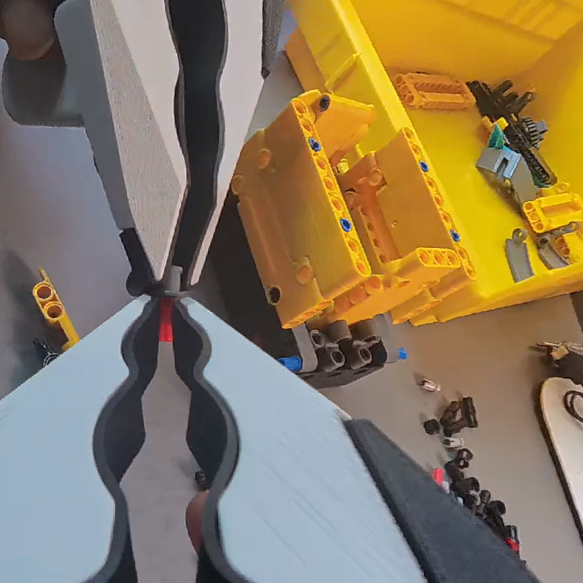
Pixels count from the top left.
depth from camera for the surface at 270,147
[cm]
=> 23.1
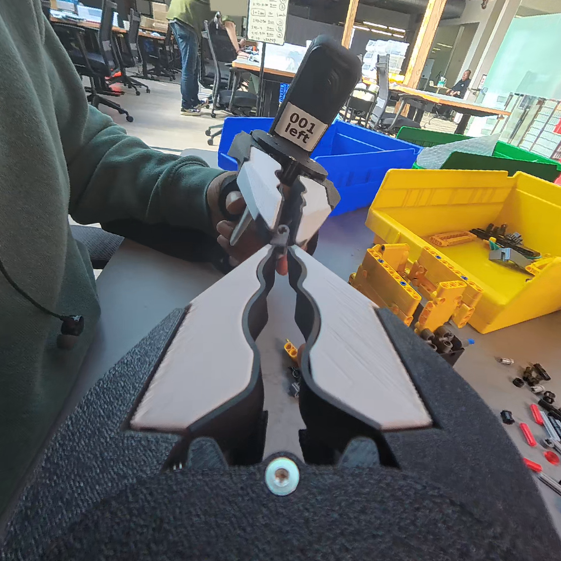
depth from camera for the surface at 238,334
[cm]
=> 8.6
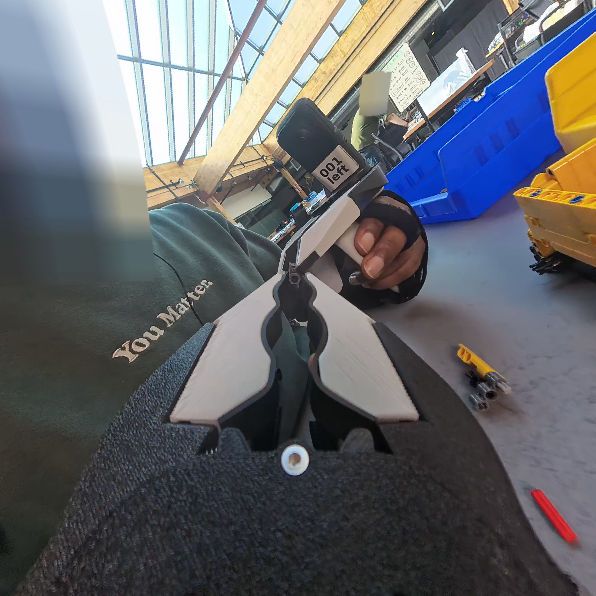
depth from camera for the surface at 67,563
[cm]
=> 4.2
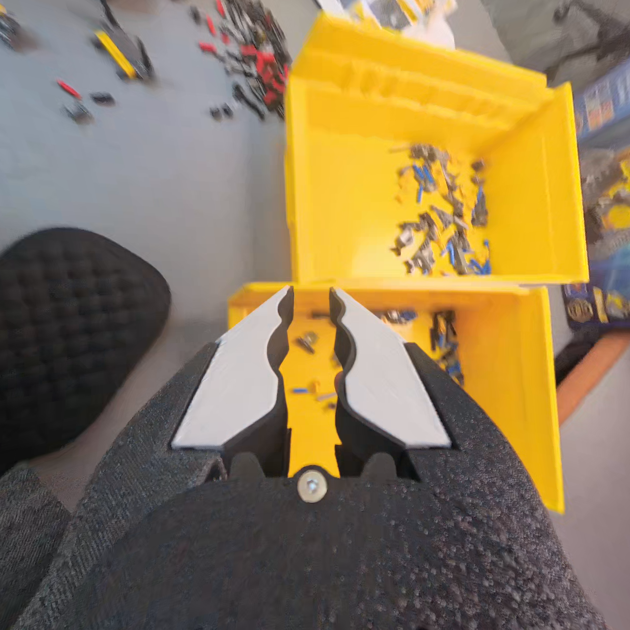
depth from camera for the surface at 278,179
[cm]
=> 29.0
